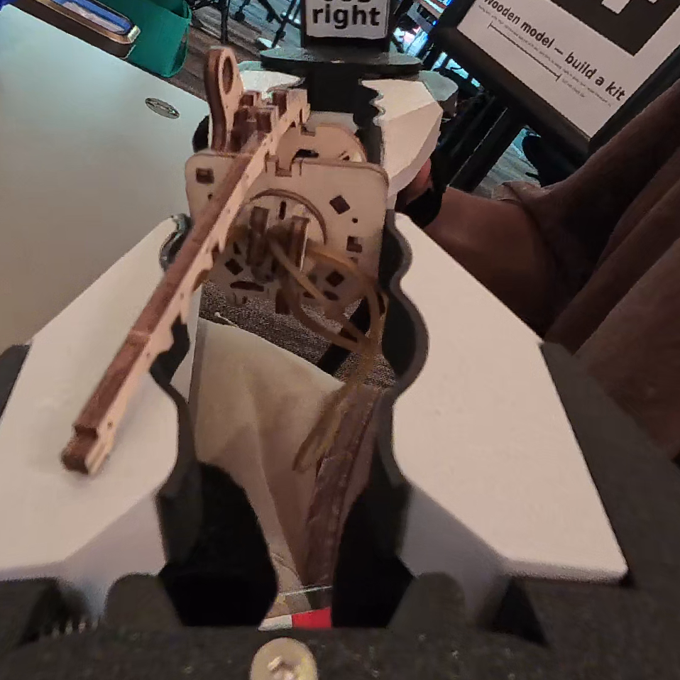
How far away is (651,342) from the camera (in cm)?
28.4

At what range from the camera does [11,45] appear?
0.459 meters

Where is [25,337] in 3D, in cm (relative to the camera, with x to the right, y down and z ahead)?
(-15.3, -0.3, 26.6)

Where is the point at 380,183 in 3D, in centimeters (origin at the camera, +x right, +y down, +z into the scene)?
(0.8, -3.6, 12.5)

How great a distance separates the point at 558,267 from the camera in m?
0.407

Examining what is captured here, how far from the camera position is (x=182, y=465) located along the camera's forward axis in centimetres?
7.4

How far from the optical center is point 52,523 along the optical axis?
66 mm

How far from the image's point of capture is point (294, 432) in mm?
340

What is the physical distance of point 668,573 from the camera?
0.223ft

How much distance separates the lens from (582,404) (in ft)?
0.286

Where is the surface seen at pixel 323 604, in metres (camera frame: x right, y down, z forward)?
(-0.009, 0.115, 0.271)

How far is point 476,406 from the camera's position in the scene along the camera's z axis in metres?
0.086
